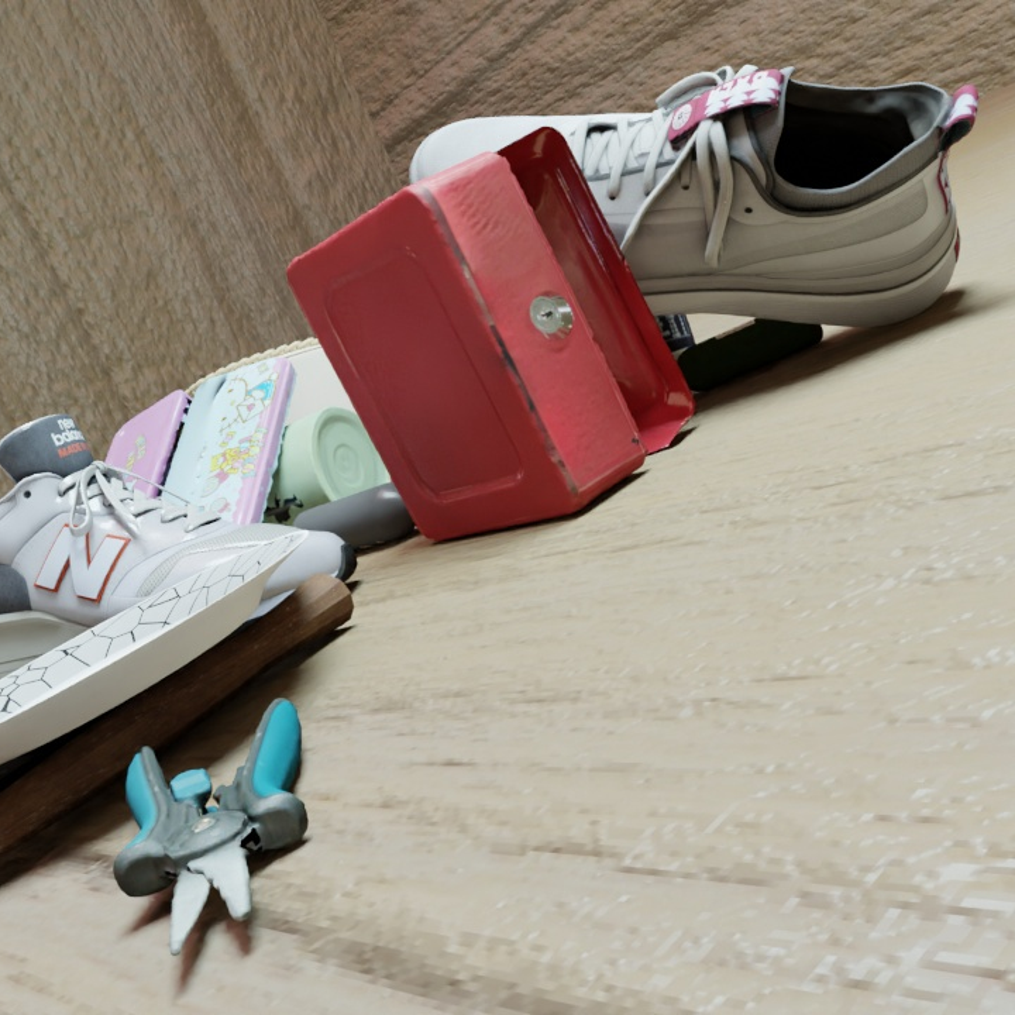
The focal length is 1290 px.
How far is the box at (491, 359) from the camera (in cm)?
59.1
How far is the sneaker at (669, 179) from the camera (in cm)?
59.5
